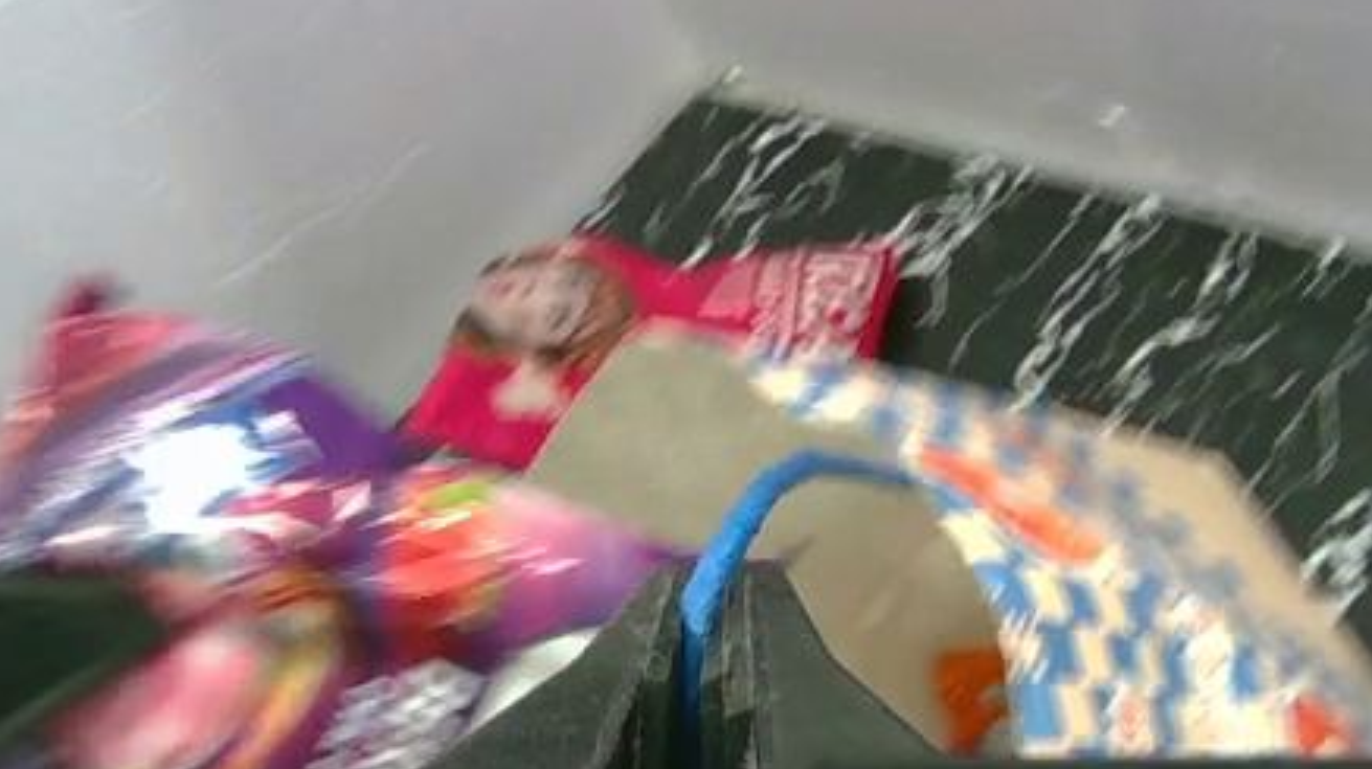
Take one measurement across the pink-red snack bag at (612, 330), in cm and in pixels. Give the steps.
Real size: about 26.8 cm
Edges: (426, 390), (883, 243)
Size in the image = sqrt((883 - 426)^2 + (390 - 243)^2) = 480 px
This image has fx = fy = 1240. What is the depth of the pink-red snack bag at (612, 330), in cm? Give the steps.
Distance = focal length * real size / size in the image = 1240 * 26.8 / 480 = 69.2 cm
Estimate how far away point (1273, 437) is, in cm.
57.8
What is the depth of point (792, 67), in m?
0.86
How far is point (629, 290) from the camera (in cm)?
67.8
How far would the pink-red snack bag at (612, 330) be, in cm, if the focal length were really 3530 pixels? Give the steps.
Distance = focal length * real size / size in the image = 3530 * 26.8 / 480 = 197.1 cm
